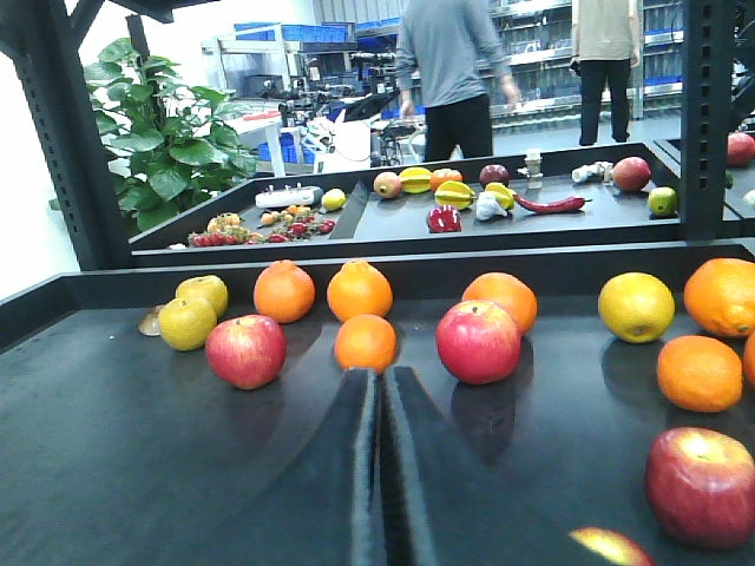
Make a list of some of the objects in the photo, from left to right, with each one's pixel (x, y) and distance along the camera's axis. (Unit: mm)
1. green leafy plant: [170, 147], 2406 mm
2. red apple: [247, 351], 694 mm
3. orange fruit: [284, 293], 882 mm
4. orange fruit: [359, 287], 829 mm
5. orange fruit: [366, 340], 690 mm
6. red apple: [387, 184], 1586 mm
7. red apple: [478, 342], 630 mm
8. red apple: [496, 172], 1487 mm
9. orange fruit: [504, 289], 731 mm
10. red chili pepper: [572, 203], 1258 mm
11. red apple: [631, 173], 1309 mm
12. orange fruit: [697, 373], 542 mm
13. red apple: [700, 485], 397 mm
14. orange fruit: [720, 295], 665 mm
15. red apple: [740, 146], 1386 mm
16. orange fruit: [748, 355], 576 mm

